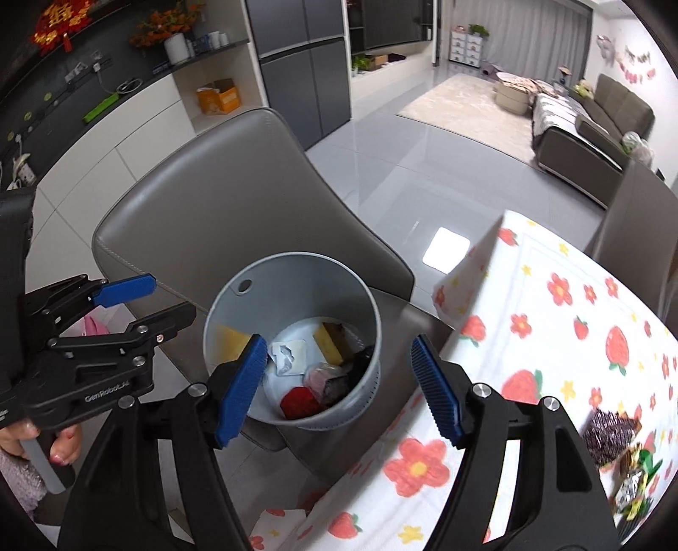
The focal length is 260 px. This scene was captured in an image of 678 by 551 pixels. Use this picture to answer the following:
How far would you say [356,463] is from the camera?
1.284 feet

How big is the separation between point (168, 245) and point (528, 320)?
500 mm

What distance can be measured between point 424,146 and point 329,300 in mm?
1733

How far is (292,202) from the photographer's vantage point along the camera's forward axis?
0.449 m

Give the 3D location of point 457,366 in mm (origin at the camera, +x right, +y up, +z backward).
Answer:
(47, -37, -91)

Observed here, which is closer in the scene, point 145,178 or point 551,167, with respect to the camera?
point 145,178

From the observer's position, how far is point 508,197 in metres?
1.391

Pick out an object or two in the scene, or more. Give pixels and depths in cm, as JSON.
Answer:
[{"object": "white blister sheet", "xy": [289, 357], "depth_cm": 52.2}, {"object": "flowered tabletop", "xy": [551, 339], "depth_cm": 23.9}, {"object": "bin", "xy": [293, 267], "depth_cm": 37.5}, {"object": "plastic-wrapped packet", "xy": [324, 379], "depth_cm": 45.9}, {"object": "grey chair", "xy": [237, 204], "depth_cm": 38.6}]

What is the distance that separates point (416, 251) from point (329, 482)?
3.524 feet

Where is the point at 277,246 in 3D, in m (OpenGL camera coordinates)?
(-0.111, 0.048, -0.465)

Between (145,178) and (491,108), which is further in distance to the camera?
(491,108)

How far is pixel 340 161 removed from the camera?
169.2 centimetres

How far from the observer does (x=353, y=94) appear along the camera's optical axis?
7.006 ft

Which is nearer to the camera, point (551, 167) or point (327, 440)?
point (327, 440)

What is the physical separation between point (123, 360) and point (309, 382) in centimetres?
42.4

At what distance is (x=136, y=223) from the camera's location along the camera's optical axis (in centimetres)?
27.7

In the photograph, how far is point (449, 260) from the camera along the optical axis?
3.941 ft

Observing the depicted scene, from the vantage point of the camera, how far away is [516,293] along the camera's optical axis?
27.9cm
